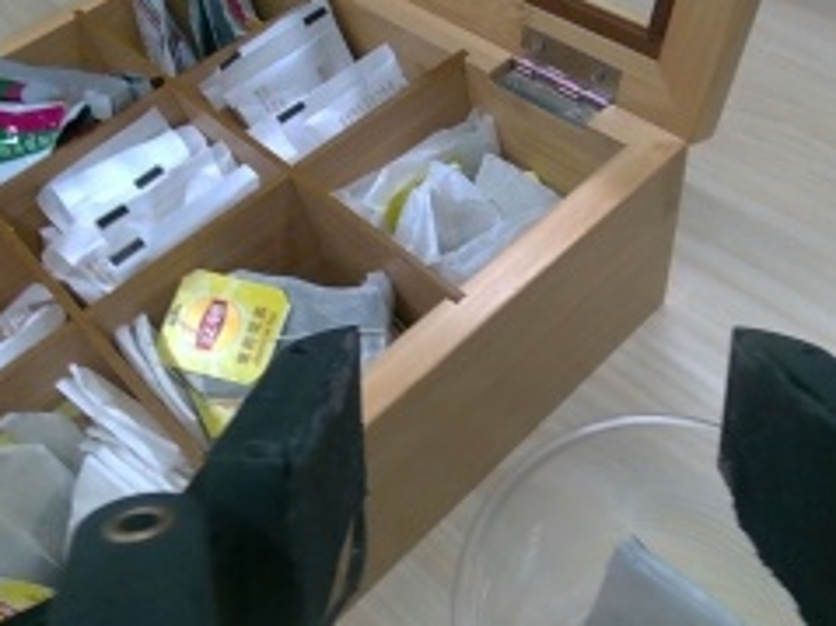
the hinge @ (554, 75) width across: 1.9 cm
